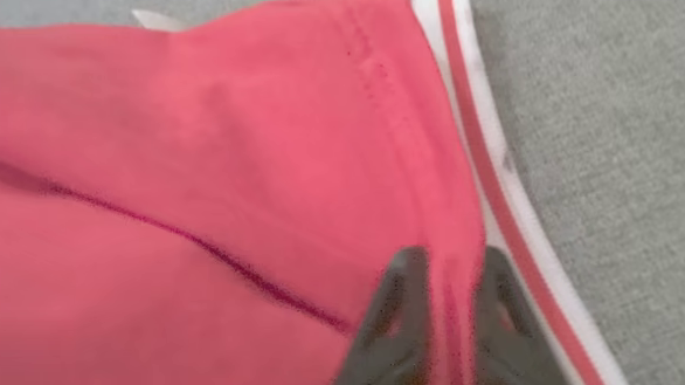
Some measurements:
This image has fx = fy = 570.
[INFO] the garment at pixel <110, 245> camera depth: 9.3 centimeters
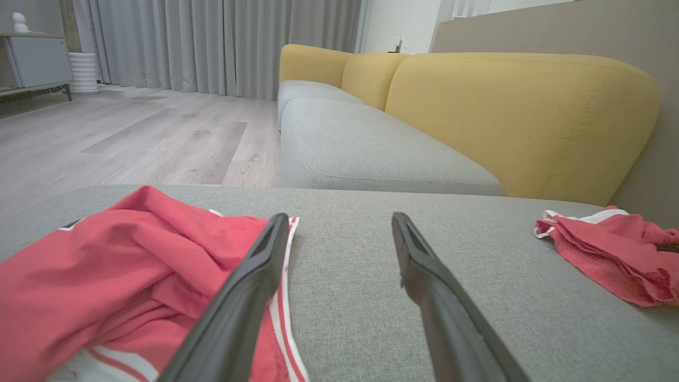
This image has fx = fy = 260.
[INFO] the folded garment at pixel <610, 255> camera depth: 26.4 centimeters
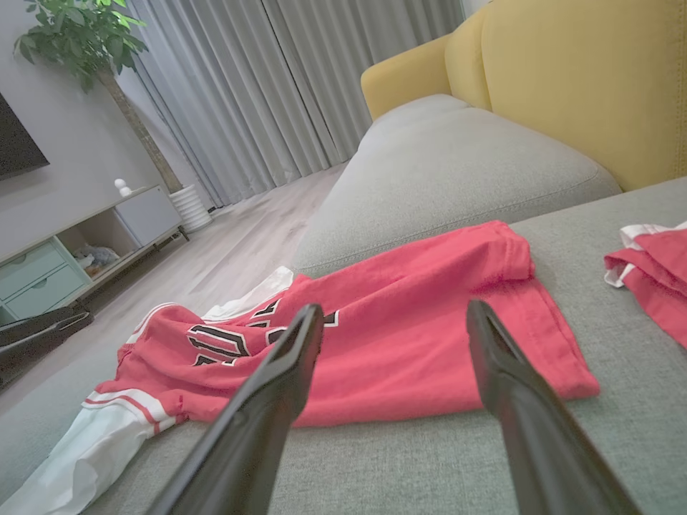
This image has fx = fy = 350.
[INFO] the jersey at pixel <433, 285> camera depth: 25.2 centimeters
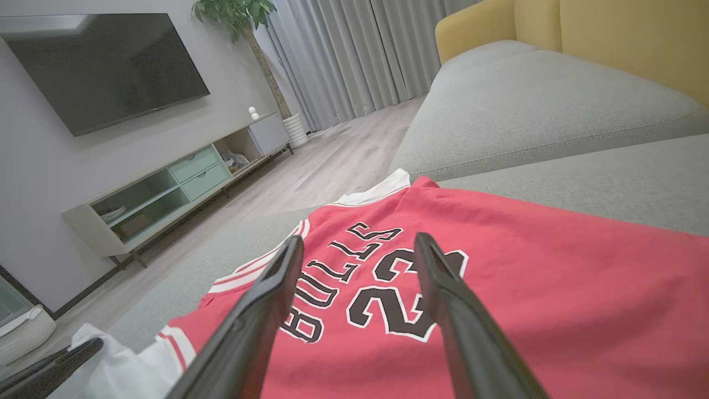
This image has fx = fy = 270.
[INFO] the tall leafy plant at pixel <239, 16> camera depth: 281.8 centimeters
